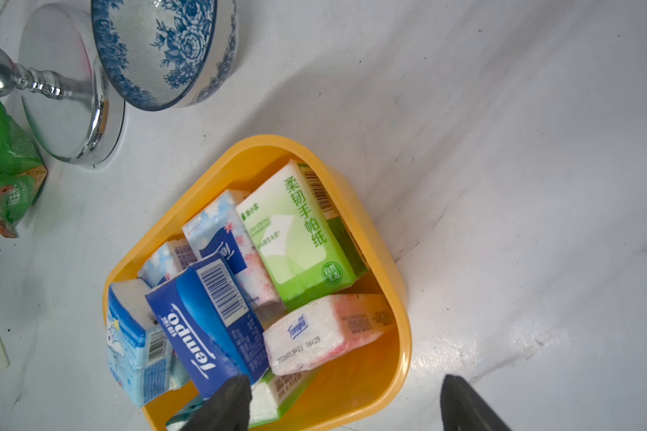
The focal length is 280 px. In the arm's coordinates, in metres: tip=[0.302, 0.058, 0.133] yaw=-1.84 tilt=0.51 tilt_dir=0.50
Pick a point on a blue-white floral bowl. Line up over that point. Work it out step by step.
Blue-white floral bowl: pixel (163, 26)
Going straight down, the gripper lands at: (406, 290)
Gap right in the image ≈ -0.197 m
Gap up in the image ≈ 0.191 m
Image right, in the arm's axes = (cos(yaw), sin(yaw)) = (cos(-1.84), sin(-1.84)) = (-0.266, -0.964)
Image up, in the arm's axes = (-sin(yaw), cos(yaw)) = (0.964, -0.266)
Move = gap right * image right + gap up * image up = -0.197 * (-0.266, -0.964) + 0.191 * (0.964, -0.266) = (0.237, 0.139) m
Target = tip + move = (0.302, 0.058) + (0.237, 0.139) = (0.539, 0.197) m
Length of the move = sqrt(0.237^2 + 0.139^2) = 0.275 m
Lined up before the move (within 0.02 m)? 0.275 >= 0.02, so no
